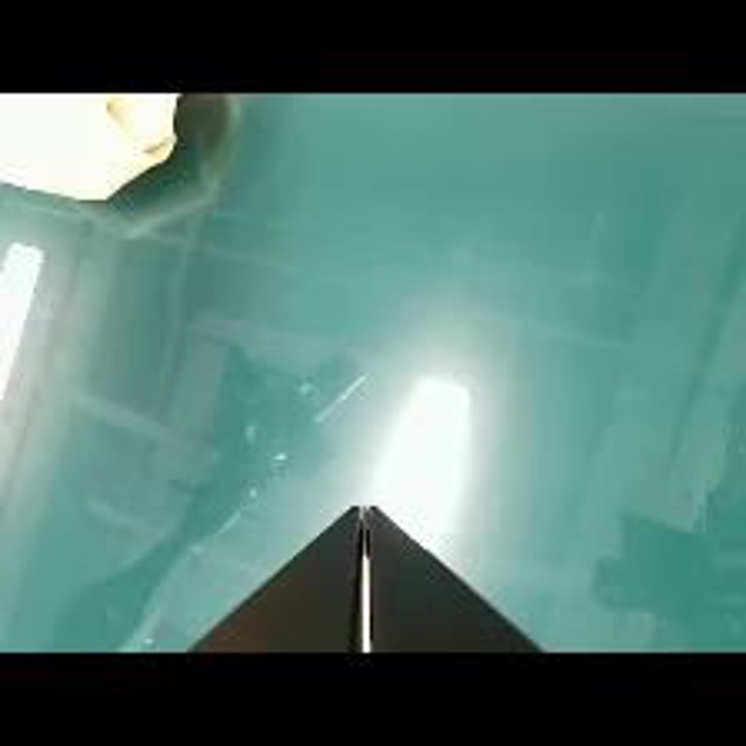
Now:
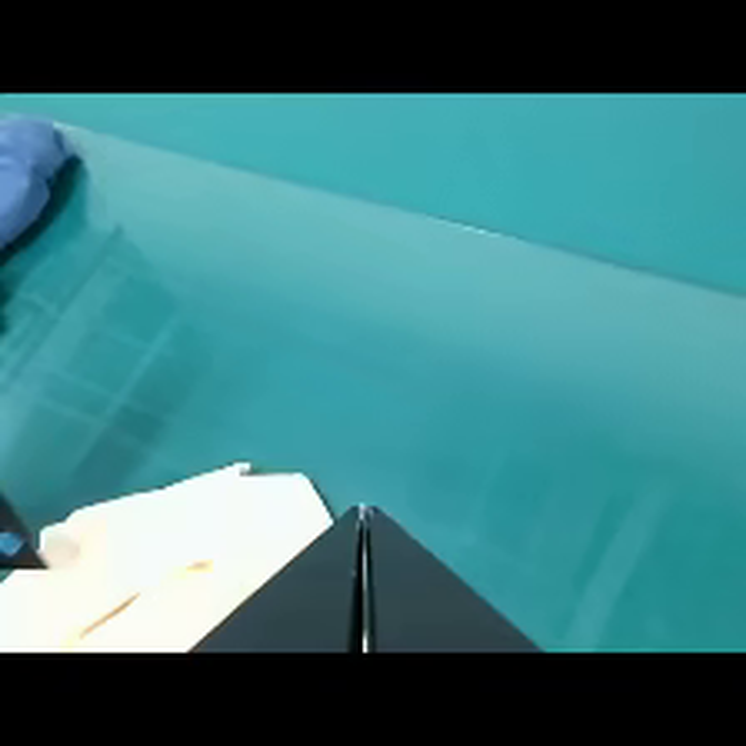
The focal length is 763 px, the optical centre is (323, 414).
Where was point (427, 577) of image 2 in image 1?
on the gripper
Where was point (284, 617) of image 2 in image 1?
on the gripper
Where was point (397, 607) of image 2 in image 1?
on the gripper
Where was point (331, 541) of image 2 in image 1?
on the gripper
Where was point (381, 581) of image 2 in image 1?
on the gripper
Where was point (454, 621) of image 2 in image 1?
on the gripper
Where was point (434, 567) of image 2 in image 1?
on the gripper
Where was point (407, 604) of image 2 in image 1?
on the gripper
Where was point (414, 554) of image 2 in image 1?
on the gripper
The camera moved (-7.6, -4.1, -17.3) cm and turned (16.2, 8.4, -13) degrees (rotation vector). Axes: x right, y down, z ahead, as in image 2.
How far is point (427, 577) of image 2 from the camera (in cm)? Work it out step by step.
Match in image 1: it moves with the camera, so can't triangulate
Depth ~ 12.7 cm
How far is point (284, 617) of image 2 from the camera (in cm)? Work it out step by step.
Match in image 1: it moves with the camera, so can't triangulate
Depth ~ 11.3 cm
